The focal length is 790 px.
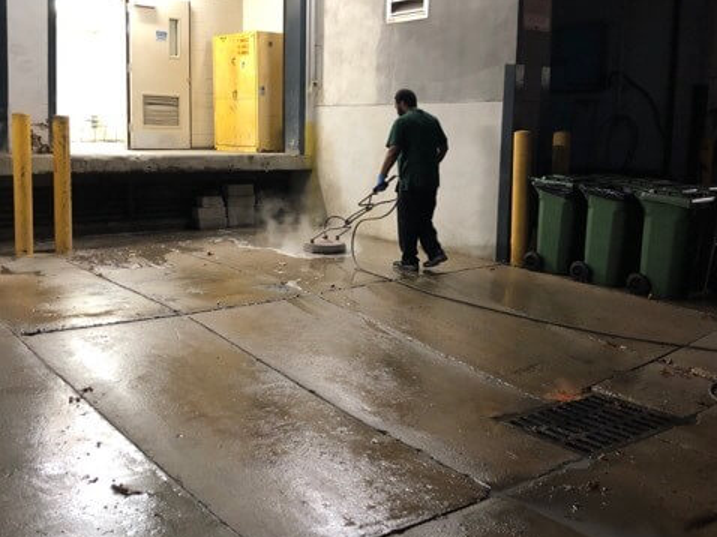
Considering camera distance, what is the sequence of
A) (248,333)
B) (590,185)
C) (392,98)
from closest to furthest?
(248,333), (590,185), (392,98)

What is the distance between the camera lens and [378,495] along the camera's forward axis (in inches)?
137

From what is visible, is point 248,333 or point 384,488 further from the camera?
point 248,333

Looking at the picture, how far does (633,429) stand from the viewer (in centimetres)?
436

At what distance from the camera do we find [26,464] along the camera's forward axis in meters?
3.56

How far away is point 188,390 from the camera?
458cm

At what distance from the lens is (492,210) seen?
8.64m

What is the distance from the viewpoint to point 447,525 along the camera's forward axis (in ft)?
10.7

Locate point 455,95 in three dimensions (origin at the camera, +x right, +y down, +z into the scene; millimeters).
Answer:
(1098, -1968, 8903)

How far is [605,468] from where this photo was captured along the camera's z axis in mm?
3873

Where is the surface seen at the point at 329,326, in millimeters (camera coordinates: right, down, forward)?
(-225, 440, 6041)

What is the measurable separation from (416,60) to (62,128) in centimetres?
410

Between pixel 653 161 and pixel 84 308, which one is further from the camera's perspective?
pixel 653 161

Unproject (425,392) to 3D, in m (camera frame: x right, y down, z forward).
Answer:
(0.40, 0.74, 4.79)

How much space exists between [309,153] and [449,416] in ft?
23.6

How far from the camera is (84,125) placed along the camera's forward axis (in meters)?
12.2

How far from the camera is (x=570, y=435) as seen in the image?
13.9 ft

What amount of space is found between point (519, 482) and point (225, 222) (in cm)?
763

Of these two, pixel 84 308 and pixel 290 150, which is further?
pixel 290 150

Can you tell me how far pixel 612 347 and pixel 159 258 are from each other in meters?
4.77

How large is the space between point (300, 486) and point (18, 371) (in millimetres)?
2166

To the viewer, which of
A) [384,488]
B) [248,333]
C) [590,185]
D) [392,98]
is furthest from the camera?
[392,98]

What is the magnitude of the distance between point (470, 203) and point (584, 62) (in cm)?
378
